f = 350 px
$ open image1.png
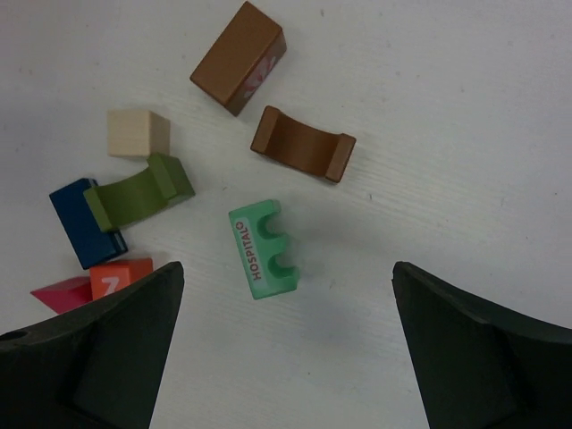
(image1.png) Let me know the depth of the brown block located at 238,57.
~0.213 metres.
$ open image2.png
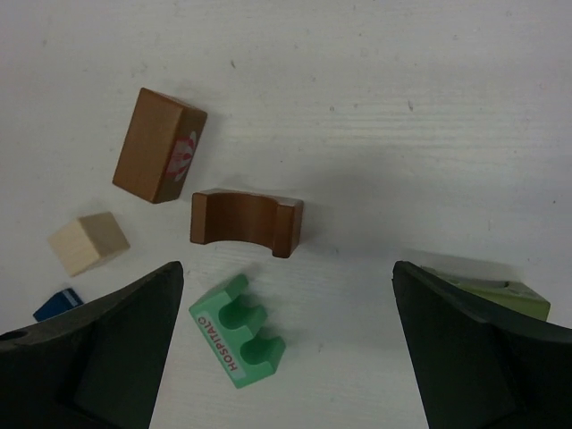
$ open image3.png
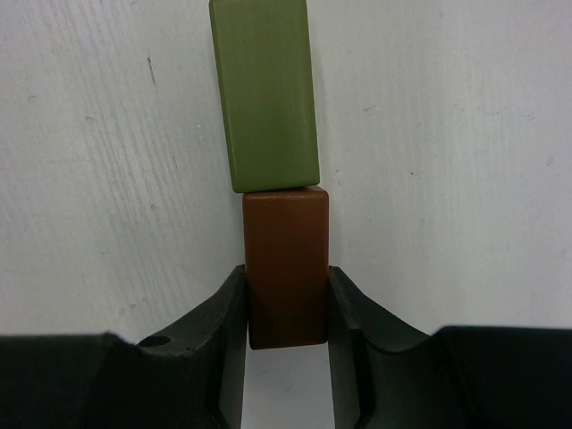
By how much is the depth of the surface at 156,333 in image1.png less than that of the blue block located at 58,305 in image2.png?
0.132 metres.
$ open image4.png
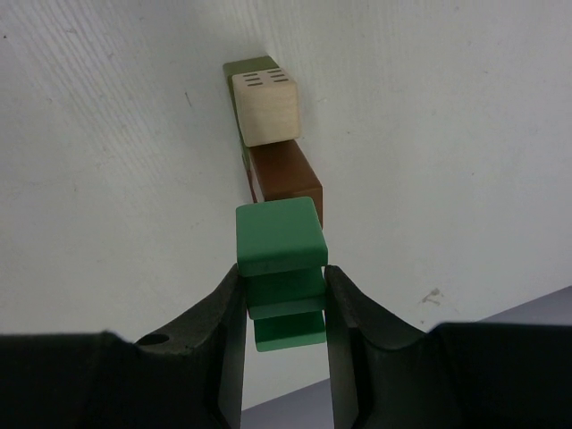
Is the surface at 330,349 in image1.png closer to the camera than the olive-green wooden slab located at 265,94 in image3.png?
No.
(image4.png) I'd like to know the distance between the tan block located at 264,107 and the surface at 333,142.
~0.095 metres.
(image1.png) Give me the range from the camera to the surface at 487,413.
~0.079 metres.
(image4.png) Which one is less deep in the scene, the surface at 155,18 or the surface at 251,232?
The surface at 251,232.
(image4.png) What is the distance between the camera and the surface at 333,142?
~0.251 metres.
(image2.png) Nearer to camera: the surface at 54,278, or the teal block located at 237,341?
The teal block located at 237,341.
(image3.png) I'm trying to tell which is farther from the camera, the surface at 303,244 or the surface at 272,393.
The surface at 272,393.
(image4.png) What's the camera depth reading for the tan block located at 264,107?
~0.166 metres.
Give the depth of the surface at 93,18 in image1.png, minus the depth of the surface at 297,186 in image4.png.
0.092 metres.
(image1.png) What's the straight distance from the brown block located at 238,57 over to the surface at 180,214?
~0.112 metres.
